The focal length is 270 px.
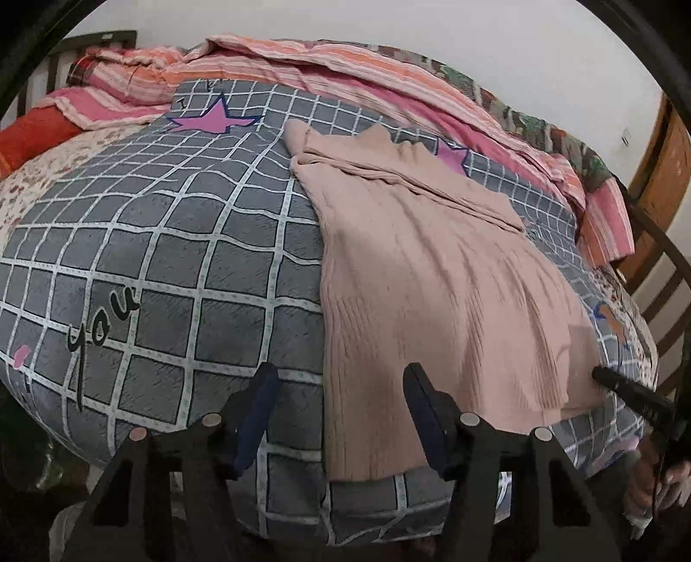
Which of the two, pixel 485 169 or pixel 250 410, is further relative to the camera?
pixel 485 169

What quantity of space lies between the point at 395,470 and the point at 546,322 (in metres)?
0.190

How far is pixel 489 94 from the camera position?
0.504 m

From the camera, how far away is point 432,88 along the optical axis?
1.339 feet

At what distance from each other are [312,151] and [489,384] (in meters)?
0.288

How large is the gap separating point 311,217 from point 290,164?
0.112 m

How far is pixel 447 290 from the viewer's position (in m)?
0.175

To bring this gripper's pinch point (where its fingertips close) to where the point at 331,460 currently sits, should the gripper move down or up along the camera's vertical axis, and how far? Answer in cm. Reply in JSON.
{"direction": "down", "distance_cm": 4.2}

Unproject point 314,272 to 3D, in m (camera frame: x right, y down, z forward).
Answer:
(-0.016, -0.017, 0.159)

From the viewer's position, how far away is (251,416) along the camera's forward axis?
0.076m

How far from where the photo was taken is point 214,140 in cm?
28.2

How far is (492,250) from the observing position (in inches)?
9.08

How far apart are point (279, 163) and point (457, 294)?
8.84 inches

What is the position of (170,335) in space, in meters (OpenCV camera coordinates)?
(-0.092, 0.019, 0.121)

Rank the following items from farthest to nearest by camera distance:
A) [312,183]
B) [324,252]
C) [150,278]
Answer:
[312,183] > [324,252] > [150,278]

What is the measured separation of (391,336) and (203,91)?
558mm

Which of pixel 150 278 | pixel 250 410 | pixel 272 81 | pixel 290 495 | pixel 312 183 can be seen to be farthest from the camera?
pixel 272 81

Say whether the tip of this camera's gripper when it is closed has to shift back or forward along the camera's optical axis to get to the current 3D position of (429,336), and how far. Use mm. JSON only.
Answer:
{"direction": "forward", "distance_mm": 20}

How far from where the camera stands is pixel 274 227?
0.570ft

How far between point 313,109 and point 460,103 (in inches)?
12.91

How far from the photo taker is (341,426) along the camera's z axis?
118 millimetres

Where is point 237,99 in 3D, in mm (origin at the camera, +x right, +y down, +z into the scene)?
(-195, -377, 364)

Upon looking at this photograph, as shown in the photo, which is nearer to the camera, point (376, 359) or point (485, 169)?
point (376, 359)

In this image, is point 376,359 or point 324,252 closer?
point 376,359

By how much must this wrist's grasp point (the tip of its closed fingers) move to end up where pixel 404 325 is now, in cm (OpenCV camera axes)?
(3.6, -2.0, 2.0)

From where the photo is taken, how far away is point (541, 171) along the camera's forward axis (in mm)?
483

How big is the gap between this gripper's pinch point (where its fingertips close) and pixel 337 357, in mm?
6
